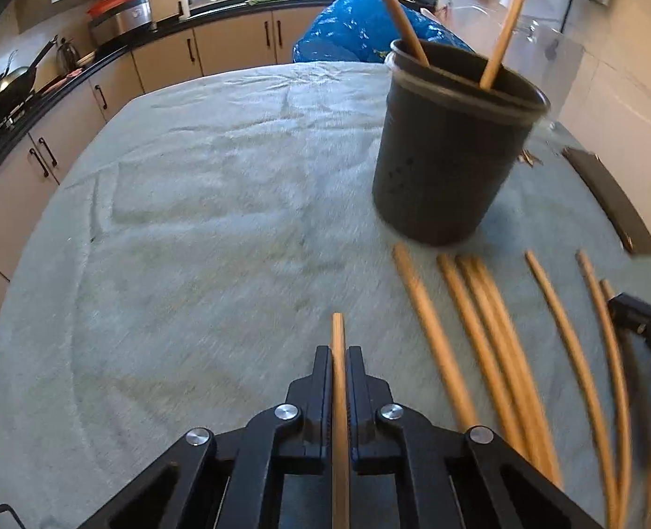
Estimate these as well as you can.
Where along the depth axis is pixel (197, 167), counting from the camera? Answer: Roughly 21.0 cm
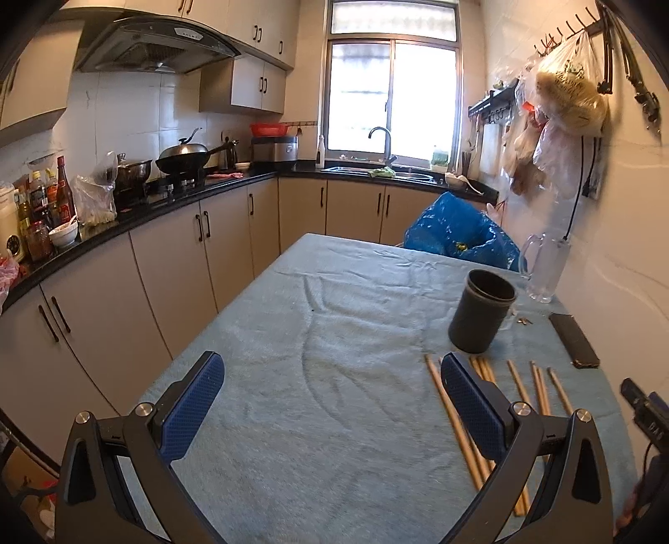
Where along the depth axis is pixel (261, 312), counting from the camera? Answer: Roughly 38.6 cm
